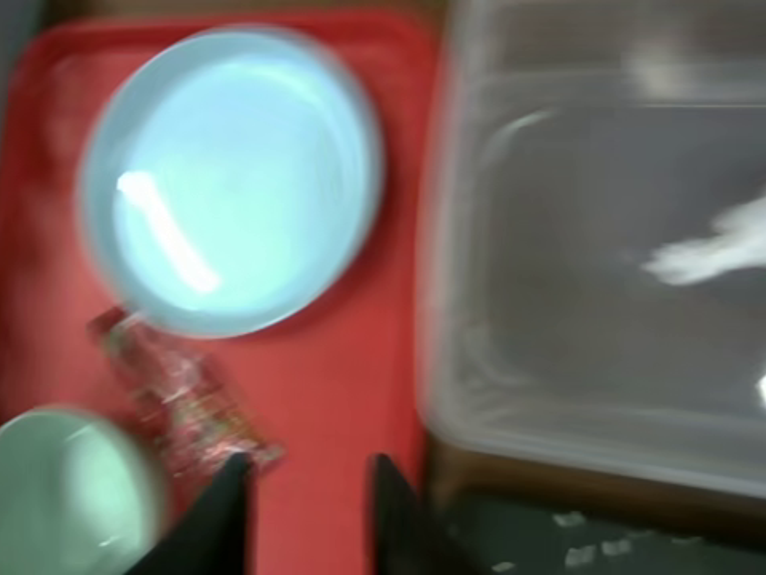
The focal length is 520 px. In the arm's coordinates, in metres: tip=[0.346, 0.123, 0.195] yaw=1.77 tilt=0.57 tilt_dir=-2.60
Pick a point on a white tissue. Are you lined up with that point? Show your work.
White tissue: at (746, 240)
Where the gripper would land: (387, 384)
Offset right in the image: about 0.178 m
Offset up in the image: about 0.075 m
Image right, in the arm's axes = (cos(yaw), sin(yaw)) = (cos(1.77), sin(1.77)) = (-0.198, 0.980)
Image up, in the arm's axes = (-sin(yaw), cos(yaw)) = (-0.980, -0.198)
Move = offset right * image right + offset up * image up = 0.178 * (-0.198, 0.980) + 0.075 * (-0.980, -0.198) = (-0.109, 0.160) m
New position = tip + move = (0.346, 0.123) + (-0.109, 0.160) = (0.237, 0.283) m
Distance to move = sqrt((-0.109)^2 + 0.160^2) = 0.194 m
Lined up (within 0.02 m)? 0.194 >= 0.02, so no
